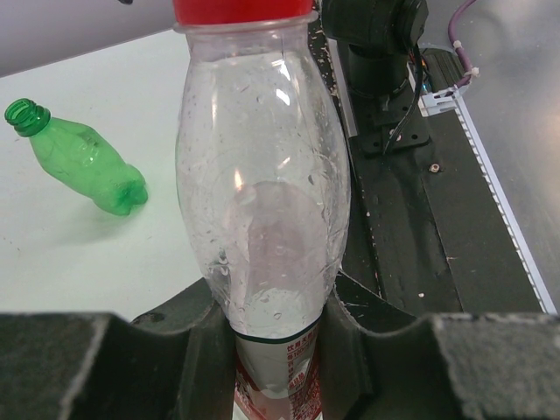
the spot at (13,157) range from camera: 51.2 cm
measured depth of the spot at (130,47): 57.7 cm
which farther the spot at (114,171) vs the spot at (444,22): The spot at (444,22)
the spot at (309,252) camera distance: 8.4 cm
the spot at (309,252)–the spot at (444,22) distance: 48.3 cm
